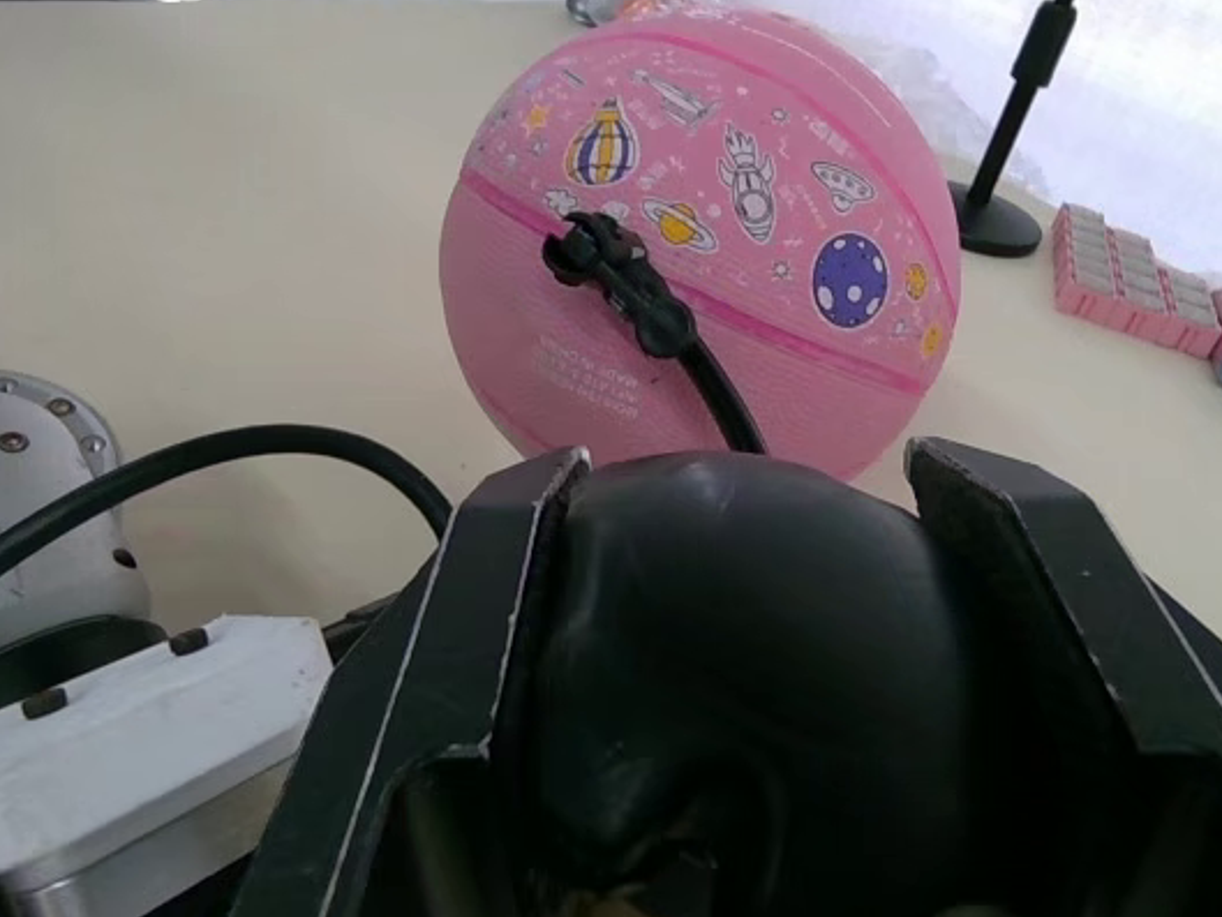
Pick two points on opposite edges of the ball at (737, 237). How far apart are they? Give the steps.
True size ≈ 14.5 cm
Edge pixels: (447, 218), (956, 252)
Size in the image = √((956 − 447)² + (252 − 218)²) = 510 px
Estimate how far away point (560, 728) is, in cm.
6.3
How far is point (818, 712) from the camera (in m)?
0.062
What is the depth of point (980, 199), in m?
0.599
